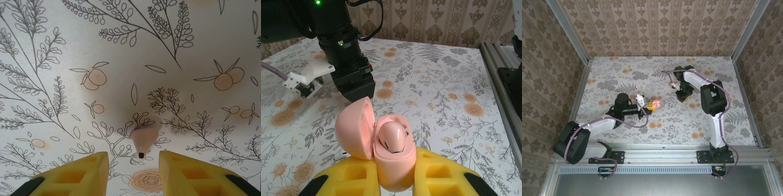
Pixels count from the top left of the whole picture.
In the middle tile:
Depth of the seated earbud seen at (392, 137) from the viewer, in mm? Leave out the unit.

71

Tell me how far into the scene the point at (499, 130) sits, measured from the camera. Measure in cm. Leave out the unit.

29.7

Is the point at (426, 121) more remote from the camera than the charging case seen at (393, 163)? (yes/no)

Yes

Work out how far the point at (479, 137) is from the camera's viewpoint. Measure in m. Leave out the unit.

0.286

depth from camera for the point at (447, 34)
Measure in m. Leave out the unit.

0.637

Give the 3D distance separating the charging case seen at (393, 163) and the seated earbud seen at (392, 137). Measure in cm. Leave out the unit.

1.1

